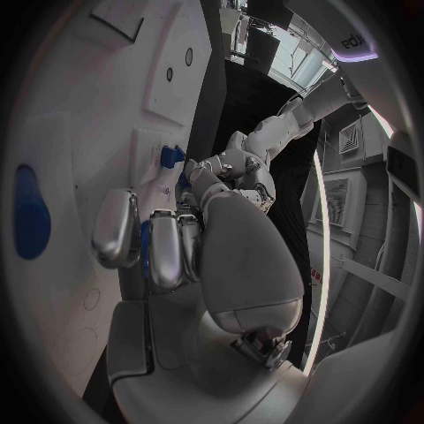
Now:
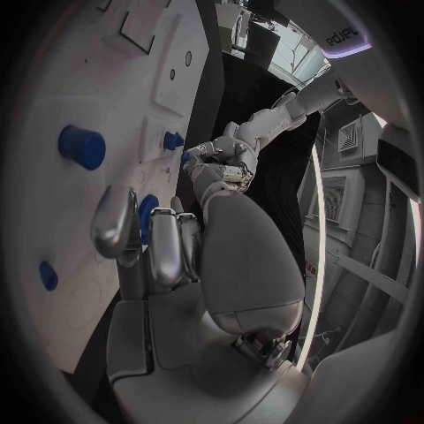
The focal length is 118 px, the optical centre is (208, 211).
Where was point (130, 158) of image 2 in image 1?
[117, 184]
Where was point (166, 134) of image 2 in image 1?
[163, 149]
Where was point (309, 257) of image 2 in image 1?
[313, 263]
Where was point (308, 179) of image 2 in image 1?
[310, 184]
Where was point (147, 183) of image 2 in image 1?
[143, 208]
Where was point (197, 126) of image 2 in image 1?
[199, 136]
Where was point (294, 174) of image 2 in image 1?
[297, 180]
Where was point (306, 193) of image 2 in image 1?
[309, 198]
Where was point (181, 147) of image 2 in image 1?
[182, 163]
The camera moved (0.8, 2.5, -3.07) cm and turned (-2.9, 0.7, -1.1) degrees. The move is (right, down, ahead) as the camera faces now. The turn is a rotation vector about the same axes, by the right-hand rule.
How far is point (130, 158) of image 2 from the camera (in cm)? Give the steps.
Same point in image 1: (117, 184)
Lens distortion: too large to triangulate
Depth ≈ 12.2 cm
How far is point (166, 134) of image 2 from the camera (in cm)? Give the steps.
Same point in image 1: (163, 149)
Lens distortion: too large to triangulate
Depth ≈ 16.8 cm
